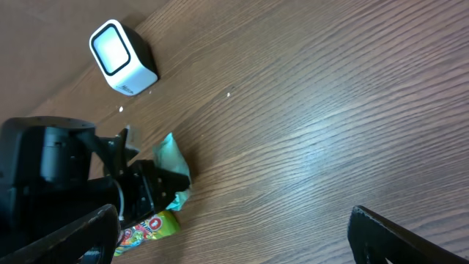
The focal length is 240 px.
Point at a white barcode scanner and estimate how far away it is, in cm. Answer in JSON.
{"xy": [121, 50], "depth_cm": 45.3}
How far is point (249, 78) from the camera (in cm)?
40.8
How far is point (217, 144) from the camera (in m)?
0.420
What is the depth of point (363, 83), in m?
0.331
